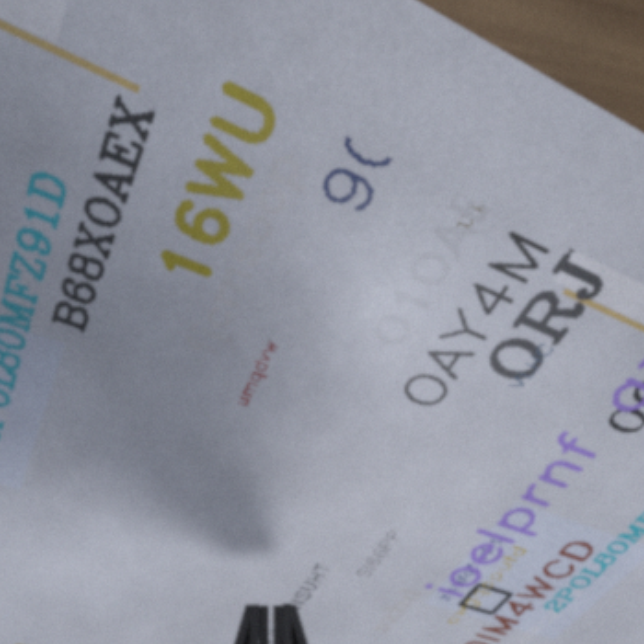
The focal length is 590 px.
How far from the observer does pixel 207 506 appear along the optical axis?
0.385ft

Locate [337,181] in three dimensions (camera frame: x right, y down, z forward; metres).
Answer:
(0.002, -0.021, 0.091)

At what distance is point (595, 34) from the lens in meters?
0.087

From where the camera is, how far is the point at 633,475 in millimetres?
126

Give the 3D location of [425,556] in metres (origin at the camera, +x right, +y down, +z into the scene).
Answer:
(0.023, 0.053, 0.131)

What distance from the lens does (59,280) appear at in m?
0.092

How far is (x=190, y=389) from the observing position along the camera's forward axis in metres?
0.104

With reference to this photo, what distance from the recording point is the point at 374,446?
11.5cm

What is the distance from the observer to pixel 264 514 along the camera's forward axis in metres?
0.120

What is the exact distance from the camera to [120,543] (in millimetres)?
119

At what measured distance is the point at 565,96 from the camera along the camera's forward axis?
90 mm

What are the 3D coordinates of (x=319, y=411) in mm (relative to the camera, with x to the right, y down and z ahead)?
(-1, 17, 110)
